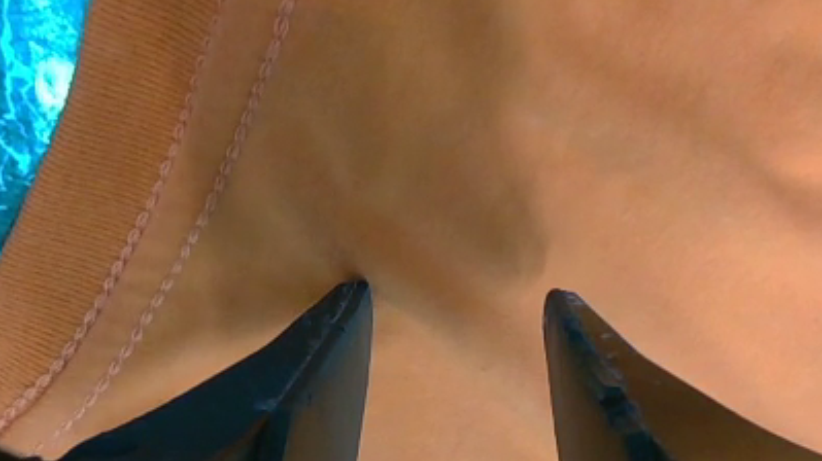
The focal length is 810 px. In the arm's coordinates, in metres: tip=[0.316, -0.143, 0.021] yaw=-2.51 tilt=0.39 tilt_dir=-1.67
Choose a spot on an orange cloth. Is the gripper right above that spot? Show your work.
Orange cloth: at (703, 17)
Where the gripper would land: (445, 281)
Offset right in the image ≈ 0.047 m
Offset up in the image ≈ 0.049 m
Image right, in the arm's axes = (cos(yaw), sin(yaw)) = (cos(-2.51), sin(-2.51)) = (-0.807, -0.590)
Image up, in the arm's axes = (-sin(yaw), cos(yaw)) = (0.590, -0.807)
Move = offset right × image right + offset up × image up = 0.047 × (-0.807, -0.590) + 0.049 × (0.590, -0.807) = (-0.009, -0.067) m
Goal = tip + move = (0.316, -0.143) + (-0.009, -0.067) = (0.307, -0.210) m
Distance to move = √((-0.009)² + (-0.067)²) = 0.068 m
Lined up (within 0.02 m)? 0.068 ≥ 0.02, so no
